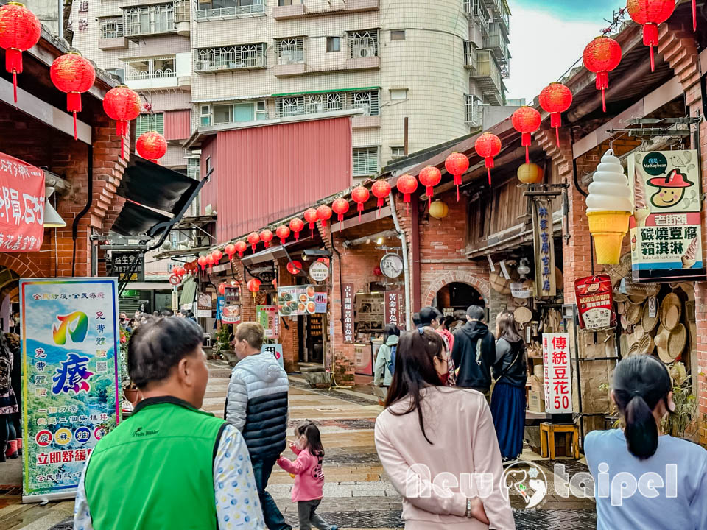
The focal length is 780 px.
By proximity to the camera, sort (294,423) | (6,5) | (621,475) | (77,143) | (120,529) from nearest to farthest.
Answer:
(120,529) → (621,475) → (6,5) → (77,143) → (294,423)

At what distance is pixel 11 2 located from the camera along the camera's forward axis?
19.9 ft

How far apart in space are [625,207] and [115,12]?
1501 inches

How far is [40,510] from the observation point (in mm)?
7820

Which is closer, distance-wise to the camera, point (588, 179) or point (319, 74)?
point (588, 179)

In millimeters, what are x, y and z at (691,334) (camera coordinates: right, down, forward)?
(3770, 777, 8734)

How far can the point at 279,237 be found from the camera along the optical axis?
20016 millimetres

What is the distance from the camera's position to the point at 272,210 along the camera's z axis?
96.7 ft

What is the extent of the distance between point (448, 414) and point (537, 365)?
9.36 m

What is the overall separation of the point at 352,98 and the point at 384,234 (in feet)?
64.0

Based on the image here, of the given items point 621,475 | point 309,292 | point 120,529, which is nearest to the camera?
point 120,529

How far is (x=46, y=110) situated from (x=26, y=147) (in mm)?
1734

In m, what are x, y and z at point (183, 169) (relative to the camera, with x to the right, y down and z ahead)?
(-8.63, -4.85, 39.75)

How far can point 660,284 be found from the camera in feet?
30.2

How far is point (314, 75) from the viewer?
117 feet

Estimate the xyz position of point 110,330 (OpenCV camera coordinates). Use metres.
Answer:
(-2.64, 0.72, 8.52)

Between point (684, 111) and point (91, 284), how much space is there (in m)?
6.67

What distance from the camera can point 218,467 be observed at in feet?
8.20

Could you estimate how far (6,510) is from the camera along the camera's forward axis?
25.7 feet

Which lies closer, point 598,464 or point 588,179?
point 598,464

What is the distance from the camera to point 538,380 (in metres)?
11.8

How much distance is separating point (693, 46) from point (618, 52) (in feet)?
2.03

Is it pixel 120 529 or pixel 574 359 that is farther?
pixel 574 359
